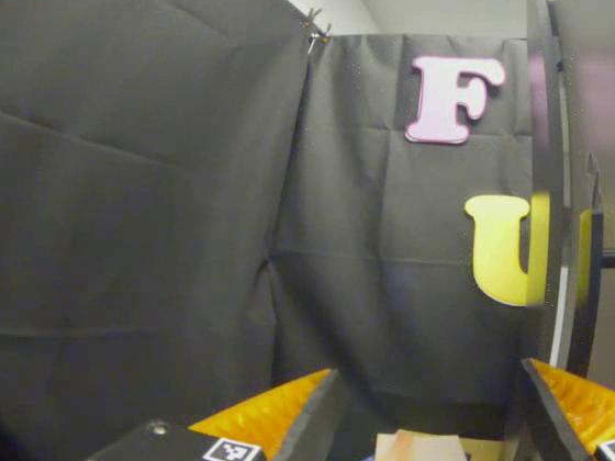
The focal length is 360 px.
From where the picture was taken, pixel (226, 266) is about 853mm away.
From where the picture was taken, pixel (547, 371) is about 114mm away.
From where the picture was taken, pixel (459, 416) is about 735mm away.
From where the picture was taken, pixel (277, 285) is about 967mm away.
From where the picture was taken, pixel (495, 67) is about 788mm away.
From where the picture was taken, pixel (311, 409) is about 119mm away.
